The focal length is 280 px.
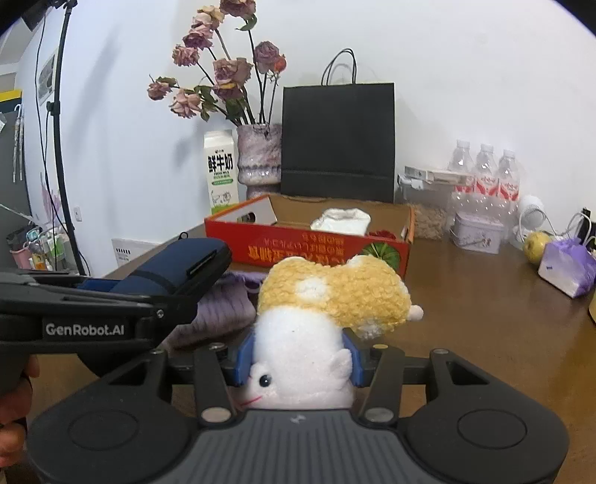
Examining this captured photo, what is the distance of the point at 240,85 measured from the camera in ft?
1.565

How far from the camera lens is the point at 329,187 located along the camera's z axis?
0.580 metres

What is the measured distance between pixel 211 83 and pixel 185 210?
1.459 ft

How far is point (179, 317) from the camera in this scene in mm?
132

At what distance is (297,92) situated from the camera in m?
0.522

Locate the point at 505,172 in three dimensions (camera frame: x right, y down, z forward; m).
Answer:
(0.482, -0.225, 0.487)

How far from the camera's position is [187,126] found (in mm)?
762

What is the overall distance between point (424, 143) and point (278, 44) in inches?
18.33

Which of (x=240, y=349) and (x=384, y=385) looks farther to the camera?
(x=240, y=349)

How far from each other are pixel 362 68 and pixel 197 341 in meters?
0.672

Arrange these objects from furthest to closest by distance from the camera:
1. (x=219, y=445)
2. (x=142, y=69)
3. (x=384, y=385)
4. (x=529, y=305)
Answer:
(x=142, y=69) > (x=529, y=305) > (x=384, y=385) > (x=219, y=445)

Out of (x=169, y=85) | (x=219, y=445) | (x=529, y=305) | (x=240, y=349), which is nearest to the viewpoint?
(x=219, y=445)

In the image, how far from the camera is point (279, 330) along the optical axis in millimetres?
127

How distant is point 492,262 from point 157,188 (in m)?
1.053

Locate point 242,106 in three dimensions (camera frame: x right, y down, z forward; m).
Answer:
(-0.130, -0.370, 0.548)

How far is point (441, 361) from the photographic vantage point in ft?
0.259

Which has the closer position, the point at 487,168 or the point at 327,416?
the point at 327,416

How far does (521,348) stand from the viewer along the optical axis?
230 millimetres

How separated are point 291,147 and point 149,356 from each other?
58.1 centimetres

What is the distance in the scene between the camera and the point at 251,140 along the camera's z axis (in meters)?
0.581

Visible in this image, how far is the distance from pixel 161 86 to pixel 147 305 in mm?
699

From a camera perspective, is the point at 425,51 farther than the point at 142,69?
No

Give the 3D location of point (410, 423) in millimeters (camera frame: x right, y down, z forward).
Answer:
(25, 34, 51)
